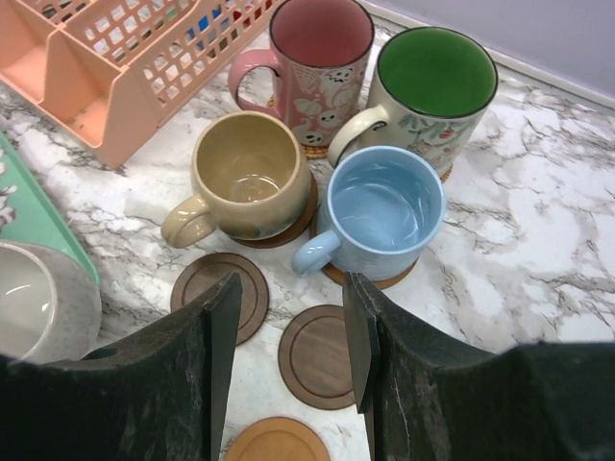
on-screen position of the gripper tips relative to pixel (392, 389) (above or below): above
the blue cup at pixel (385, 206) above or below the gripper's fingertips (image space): above
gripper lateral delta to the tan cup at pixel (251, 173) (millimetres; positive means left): 46
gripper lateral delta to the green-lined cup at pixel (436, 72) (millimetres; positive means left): -131
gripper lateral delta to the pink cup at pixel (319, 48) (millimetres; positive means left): -20
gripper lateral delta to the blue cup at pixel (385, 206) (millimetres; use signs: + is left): -85
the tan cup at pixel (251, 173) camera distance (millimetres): 367
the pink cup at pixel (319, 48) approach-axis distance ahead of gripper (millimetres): 265
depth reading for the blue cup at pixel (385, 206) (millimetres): 372
